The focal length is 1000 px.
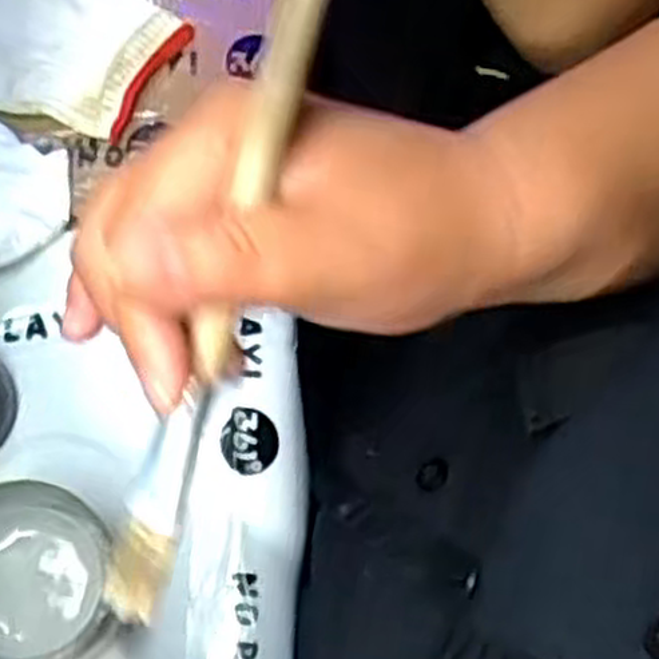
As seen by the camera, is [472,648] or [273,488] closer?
[472,648]

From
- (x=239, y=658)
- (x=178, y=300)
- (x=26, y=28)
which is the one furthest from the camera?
(x=26, y=28)

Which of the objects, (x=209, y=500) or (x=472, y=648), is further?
(x=209, y=500)

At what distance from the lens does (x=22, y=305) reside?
1.675 feet

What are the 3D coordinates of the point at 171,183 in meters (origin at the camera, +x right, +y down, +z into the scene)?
(-0.036, -0.033, 0.235)

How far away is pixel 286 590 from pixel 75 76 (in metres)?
0.297

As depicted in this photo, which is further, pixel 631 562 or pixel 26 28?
pixel 26 28

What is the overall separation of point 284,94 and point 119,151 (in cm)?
33.7

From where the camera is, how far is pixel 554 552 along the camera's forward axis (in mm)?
240

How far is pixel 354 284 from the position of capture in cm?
23.6

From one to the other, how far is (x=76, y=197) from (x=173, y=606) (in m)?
0.223

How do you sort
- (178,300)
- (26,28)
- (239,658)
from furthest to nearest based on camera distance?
1. (26,28)
2. (239,658)
3. (178,300)

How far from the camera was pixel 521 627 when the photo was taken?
0.766 ft

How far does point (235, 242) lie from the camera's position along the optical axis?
0.724ft

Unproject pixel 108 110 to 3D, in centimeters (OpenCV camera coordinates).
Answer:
(-11.7, -11.4, 54.8)

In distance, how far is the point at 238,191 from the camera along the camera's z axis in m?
0.237

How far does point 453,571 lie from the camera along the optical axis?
1.009ft

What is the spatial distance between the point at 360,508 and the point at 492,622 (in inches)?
4.56

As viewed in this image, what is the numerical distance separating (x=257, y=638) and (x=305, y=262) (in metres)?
0.279

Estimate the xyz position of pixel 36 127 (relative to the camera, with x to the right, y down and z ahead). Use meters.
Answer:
(-0.158, -0.107, 0.555)

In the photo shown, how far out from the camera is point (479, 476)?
322mm

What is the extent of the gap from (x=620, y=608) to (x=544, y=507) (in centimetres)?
3.5

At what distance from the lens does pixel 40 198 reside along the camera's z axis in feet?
1.762
